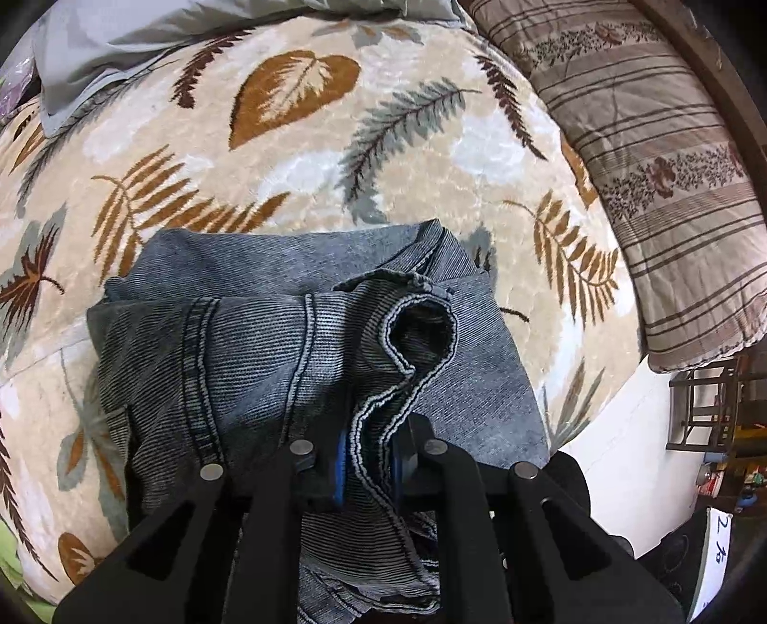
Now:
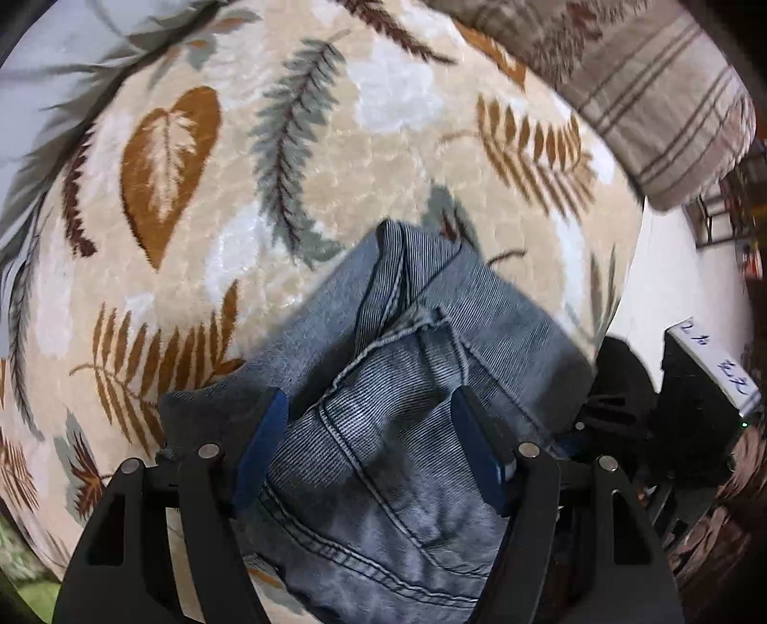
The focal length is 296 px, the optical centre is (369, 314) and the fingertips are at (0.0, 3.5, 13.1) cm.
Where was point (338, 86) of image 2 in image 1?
[450, 122]
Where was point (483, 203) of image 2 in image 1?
[513, 263]
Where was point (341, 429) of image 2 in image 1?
[318, 317]
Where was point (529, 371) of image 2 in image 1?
[492, 410]
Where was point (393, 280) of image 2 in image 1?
[416, 262]
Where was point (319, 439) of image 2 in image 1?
[290, 312]
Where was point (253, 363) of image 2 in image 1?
[270, 240]
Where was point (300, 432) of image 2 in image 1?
[275, 298]
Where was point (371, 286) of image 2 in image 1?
[395, 257]
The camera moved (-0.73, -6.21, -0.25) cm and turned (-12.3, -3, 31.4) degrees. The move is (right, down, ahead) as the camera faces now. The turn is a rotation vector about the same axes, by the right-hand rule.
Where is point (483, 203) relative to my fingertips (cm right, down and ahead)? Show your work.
Match in image 1: (513, 263)
Lens distortion: significant, but it mostly cancels in the depth
Without the rotation = (513, 263) rotated by (12.3, 3, -31.4) degrees = (474, 112)
Shift in y = 112 - 203 = -91 px
Pixels from centre = 112 - 314 = -202 px
Depth = (focal length * move down - pixels from centre * move ahead) / shift = (296 * (-6.21) - (-202) * (-0.25)) / (-91) = (-1838.16 - 50.5) / (-91) = -1888.66 / (-91) = 20.8 cm
Right of the camera ~ 9.0 cm
Down from the camera ~ -8.7 cm
Offset = (right, down, depth) - fingertips = (9.0, -8.7, 20.8) - (0.0, 3.5, 13.1) = (9.0, -12.2, 7.7) cm
Would the fingertips close on that exact spot? no
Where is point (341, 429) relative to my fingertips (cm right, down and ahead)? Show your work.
Match in image 1: (318, 317)
Lens distortion: small
Without the rotation = (318, 317) rotated by (12.3, 3, -31.4) degrees = (325, 278)
Shift in y = 278 - 429 = -151 px
Pixels from centre = 278 - 314 = -36 px
Depth = (focal length * move down - pixels from centre * move ahead) / shift = (296 * (-6.21) - (-36) * (-0.25)) / (-151) = (-1838.16 - 9) / (-151) = -1847.16 / (-151) = 12.2 cm
Right of the camera ~ -1.2 cm
Down from the camera ~ 5.1 cm
Offset = (right, down, depth) - fingertips = (-1.2, 5.1, 12.2) - (0.0, 3.5, 13.1) = (-1.2, 1.6, -0.9) cm
Would the fingertips close on that exact spot? maybe
